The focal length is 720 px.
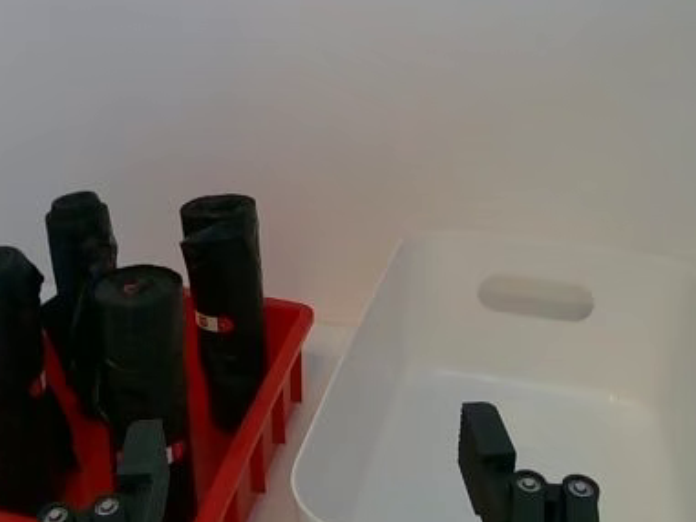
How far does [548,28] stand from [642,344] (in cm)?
22.5

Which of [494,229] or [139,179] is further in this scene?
[139,179]

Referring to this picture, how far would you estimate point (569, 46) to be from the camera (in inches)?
19.34

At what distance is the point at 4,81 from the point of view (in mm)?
598

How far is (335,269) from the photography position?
60.9 centimetres

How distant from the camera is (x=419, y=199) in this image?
56.4cm

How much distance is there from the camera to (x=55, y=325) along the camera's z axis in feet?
1.542

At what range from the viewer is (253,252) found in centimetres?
44.1

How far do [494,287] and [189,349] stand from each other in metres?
0.229

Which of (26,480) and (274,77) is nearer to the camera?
(26,480)

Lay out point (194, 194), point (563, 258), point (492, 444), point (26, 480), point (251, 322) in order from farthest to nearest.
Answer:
point (194, 194) > point (563, 258) > point (251, 322) > point (26, 480) > point (492, 444)

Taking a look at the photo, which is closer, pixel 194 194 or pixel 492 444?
pixel 492 444

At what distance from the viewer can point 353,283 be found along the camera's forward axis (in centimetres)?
61.2

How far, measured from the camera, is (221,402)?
1.568 feet

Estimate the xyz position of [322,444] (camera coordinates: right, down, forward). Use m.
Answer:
(-0.013, 0.086, 0.345)

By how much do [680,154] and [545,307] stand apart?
0.140m

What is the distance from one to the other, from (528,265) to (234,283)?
0.211 metres

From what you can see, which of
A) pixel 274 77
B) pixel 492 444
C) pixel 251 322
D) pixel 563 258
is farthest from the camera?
pixel 274 77

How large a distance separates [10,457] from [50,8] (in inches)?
14.29

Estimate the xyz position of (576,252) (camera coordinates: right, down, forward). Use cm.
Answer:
(15.6, -0.6, 50.6)

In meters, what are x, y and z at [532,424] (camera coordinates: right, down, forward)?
(0.125, 0.110, 0.508)

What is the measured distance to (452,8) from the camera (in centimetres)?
49.6

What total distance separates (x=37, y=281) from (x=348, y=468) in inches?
7.81
